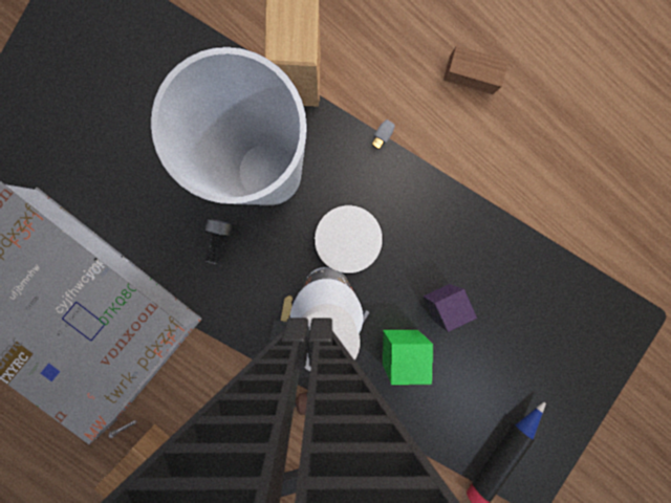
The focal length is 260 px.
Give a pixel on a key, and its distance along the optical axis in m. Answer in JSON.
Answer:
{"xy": [280, 323], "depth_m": 0.240}

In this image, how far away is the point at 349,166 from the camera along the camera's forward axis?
9.45 inches

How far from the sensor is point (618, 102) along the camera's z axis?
24.8 centimetres

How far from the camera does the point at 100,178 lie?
23.3 centimetres

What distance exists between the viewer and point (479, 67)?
22.9 cm

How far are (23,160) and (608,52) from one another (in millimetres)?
537

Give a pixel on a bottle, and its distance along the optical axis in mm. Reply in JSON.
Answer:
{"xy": [330, 297], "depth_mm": 142}

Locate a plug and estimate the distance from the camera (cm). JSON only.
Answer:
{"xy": [383, 133], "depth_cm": 23.3}

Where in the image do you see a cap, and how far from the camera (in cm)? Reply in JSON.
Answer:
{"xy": [348, 239], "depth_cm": 23.0}

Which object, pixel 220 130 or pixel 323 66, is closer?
pixel 220 130

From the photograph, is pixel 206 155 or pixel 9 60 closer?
pixel 206 155

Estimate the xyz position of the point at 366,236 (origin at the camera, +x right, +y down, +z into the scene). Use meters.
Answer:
(0.027, -0.013, 0.230)

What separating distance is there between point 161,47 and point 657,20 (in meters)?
0.454

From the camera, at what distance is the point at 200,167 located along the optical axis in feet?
0.563

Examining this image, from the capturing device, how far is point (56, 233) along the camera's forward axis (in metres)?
0.207

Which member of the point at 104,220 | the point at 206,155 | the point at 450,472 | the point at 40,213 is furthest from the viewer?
the point at 450,472

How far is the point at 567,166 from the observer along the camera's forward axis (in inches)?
9.78

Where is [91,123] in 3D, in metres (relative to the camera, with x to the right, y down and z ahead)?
(-0.213, -0.112, 0.230)

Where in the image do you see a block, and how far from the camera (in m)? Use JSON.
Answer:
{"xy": [407, 357], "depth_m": 0.215}

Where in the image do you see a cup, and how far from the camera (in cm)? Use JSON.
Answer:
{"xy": [231, 128], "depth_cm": 19.5}

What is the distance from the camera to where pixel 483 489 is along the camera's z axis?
0.242 metres

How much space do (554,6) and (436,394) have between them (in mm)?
376

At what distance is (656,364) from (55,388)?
1.791 feet
